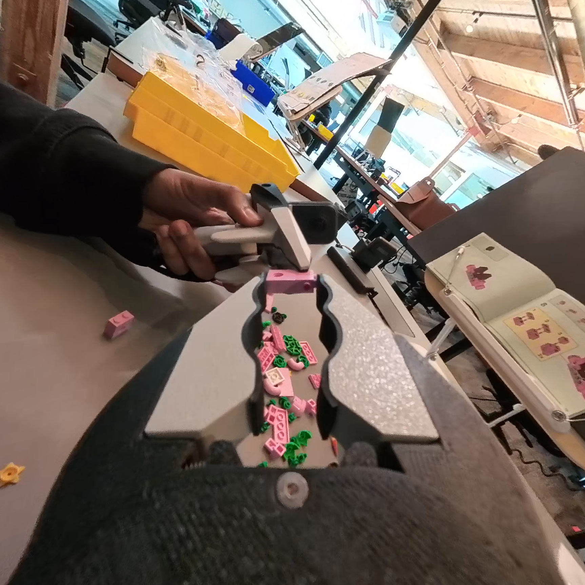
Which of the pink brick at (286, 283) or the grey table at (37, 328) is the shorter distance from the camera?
pink brick
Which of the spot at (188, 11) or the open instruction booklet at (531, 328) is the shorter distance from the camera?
open instruction booklet at (531, 328)
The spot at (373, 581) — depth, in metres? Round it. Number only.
0.04
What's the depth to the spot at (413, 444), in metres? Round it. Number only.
0.06
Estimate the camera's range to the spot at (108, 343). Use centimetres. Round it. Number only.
21
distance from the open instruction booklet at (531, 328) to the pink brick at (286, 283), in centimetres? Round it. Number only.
38
